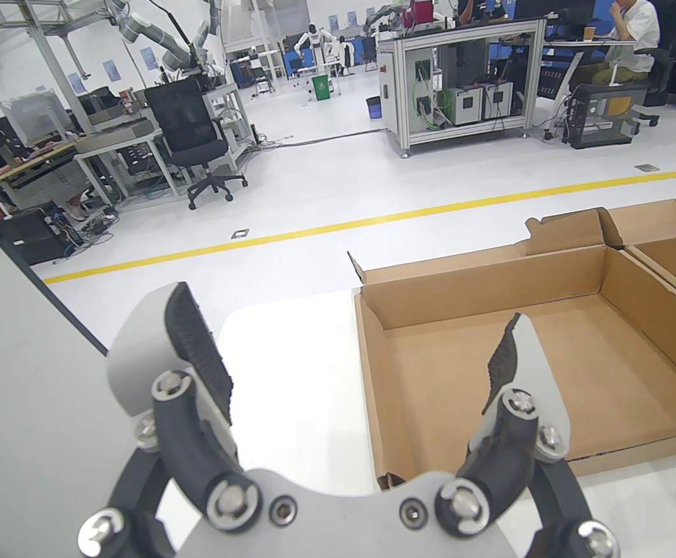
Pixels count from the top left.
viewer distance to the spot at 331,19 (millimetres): 5337
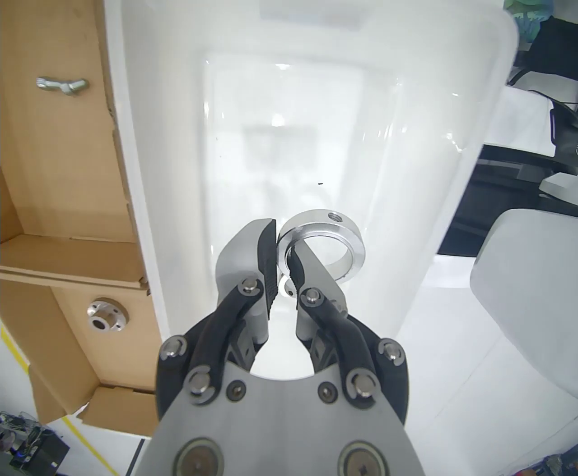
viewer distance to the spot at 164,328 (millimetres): 178
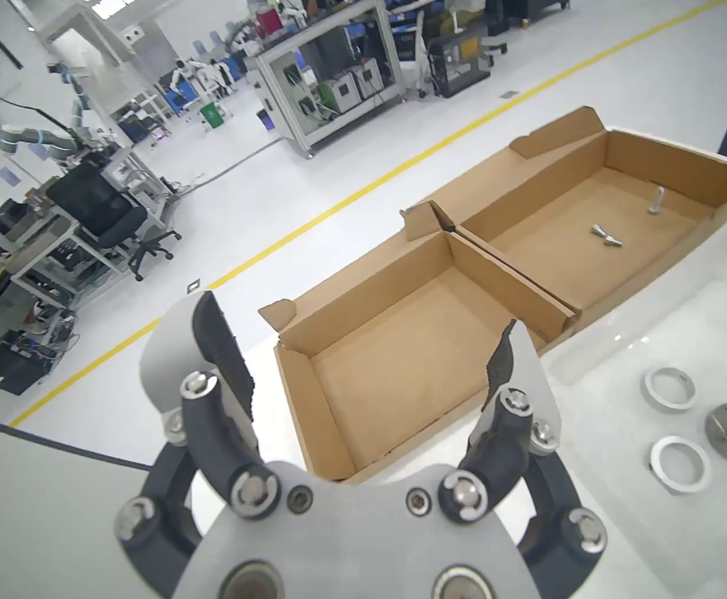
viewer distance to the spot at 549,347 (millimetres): 299
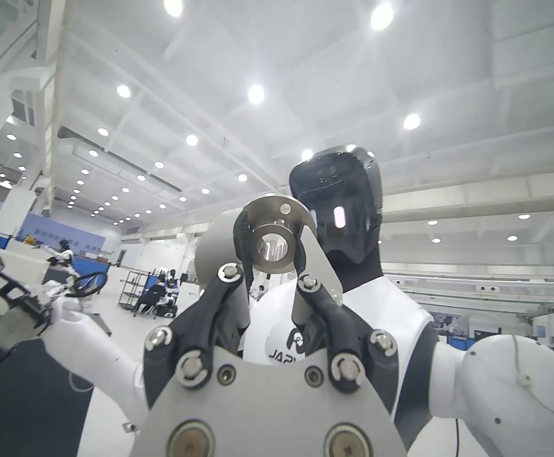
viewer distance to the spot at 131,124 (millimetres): 4456
